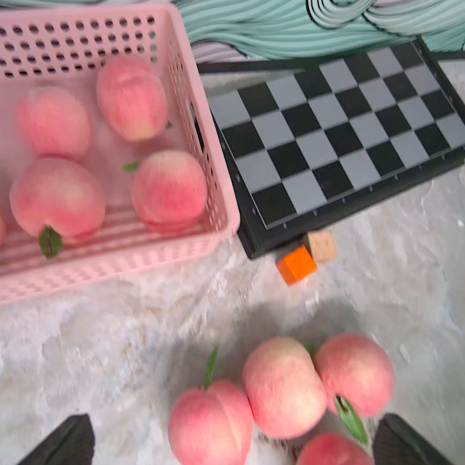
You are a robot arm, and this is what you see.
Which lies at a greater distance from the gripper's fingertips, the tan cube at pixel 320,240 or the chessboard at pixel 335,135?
The chessboard

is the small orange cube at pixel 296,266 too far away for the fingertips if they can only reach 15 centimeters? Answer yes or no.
Yes

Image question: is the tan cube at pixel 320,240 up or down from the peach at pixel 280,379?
Up

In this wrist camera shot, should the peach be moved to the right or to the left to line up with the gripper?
Left

